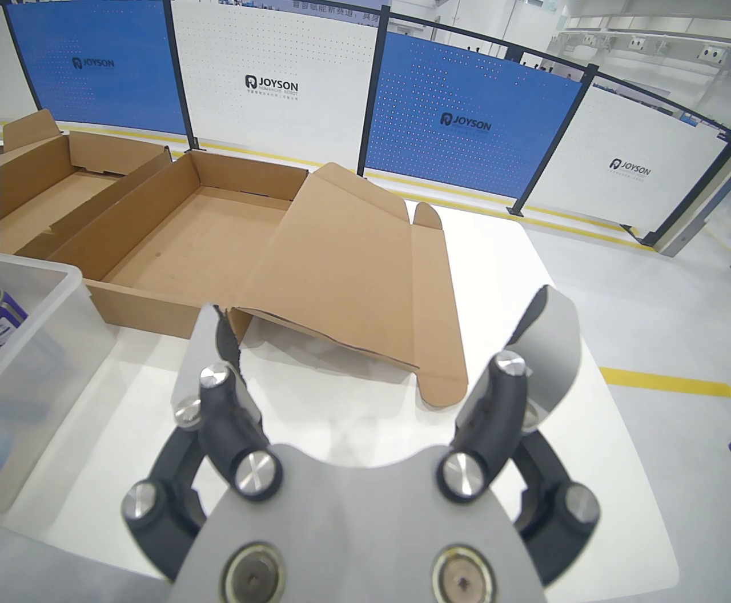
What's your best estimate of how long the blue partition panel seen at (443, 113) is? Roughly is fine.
142 centimetres
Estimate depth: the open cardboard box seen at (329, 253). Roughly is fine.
35 centimetres
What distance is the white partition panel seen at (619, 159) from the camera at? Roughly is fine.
208 centimetres
